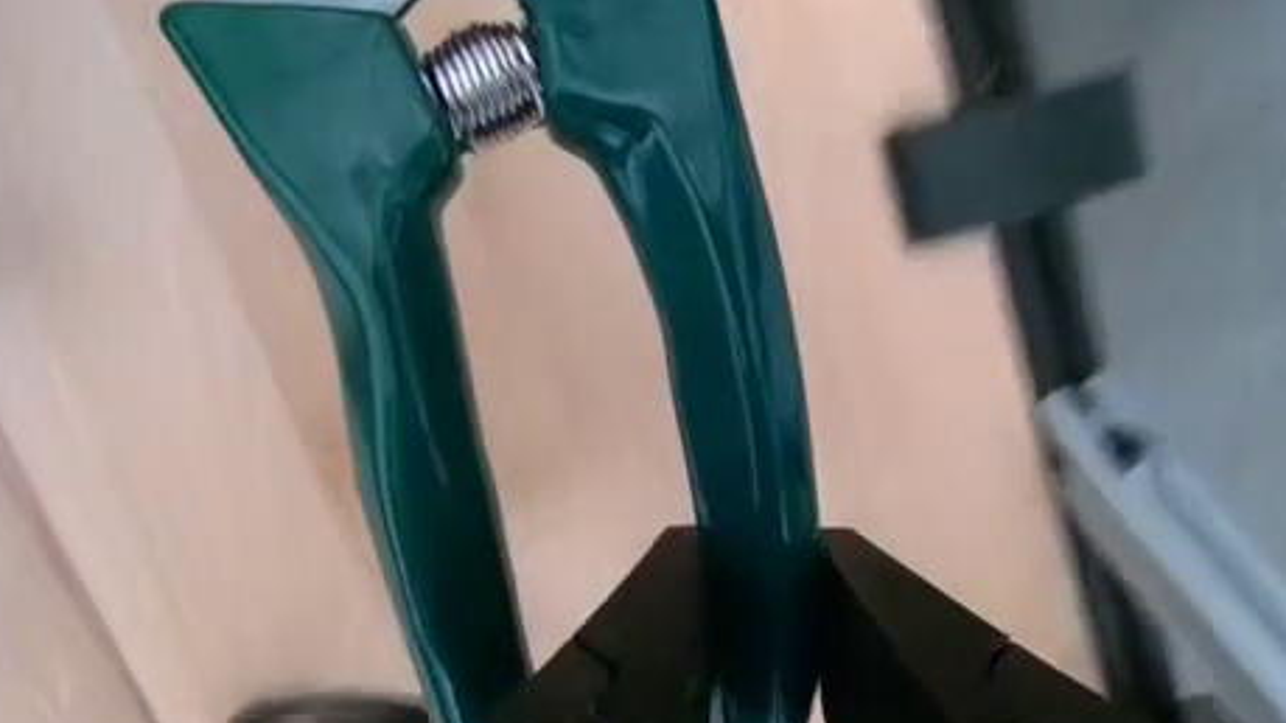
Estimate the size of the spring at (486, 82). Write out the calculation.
Actual size ≈ 1.1 cm
Edges: (463, 29), (511, 137)
Size in pixels = √((511 − 463)² + (137 − 29)²) = 118 px
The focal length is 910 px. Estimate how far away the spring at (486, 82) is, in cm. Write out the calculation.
Depth = focal length × actual size ÷ size in pixels = 910 × 1.1 ÷ 118 = 8.5 cm
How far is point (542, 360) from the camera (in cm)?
18.6
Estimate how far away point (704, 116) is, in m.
0.084
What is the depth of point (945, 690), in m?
0.066
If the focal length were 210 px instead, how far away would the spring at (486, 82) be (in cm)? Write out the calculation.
Depth = focal length × actual size ÷ size in pixels = 210 × 1.1 ÷ 118 = 2.0 cm
